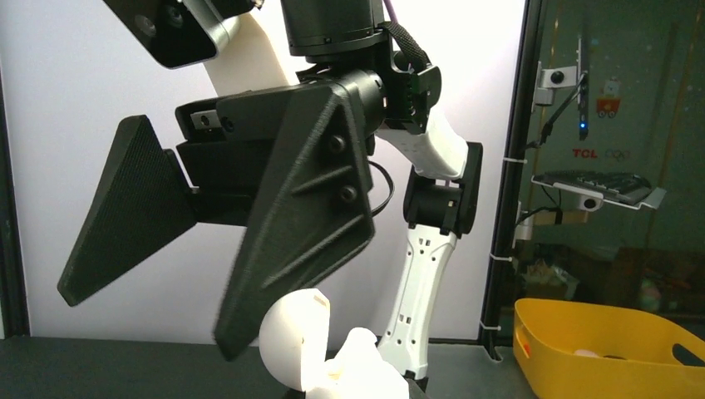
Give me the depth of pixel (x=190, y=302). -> 30.7 in
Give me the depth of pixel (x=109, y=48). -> 26.9 in
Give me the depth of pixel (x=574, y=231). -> 107.5 in
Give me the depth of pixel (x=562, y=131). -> 98.6 in
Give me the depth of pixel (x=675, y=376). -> 22.2 in
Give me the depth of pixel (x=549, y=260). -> 110.8 in
